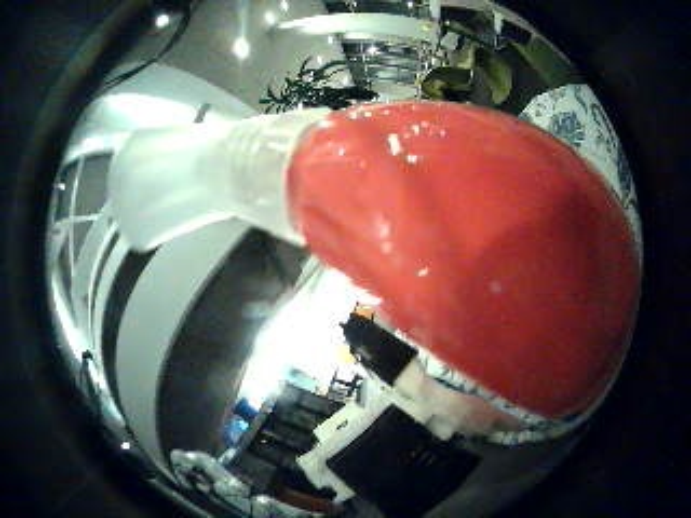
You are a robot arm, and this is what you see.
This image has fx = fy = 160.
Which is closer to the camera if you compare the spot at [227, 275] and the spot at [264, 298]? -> the spot at [227, 275]
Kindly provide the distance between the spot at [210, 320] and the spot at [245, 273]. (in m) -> 0.76 m
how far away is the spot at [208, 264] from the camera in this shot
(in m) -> 1.46 m
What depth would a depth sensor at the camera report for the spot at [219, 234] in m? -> 1.76 m
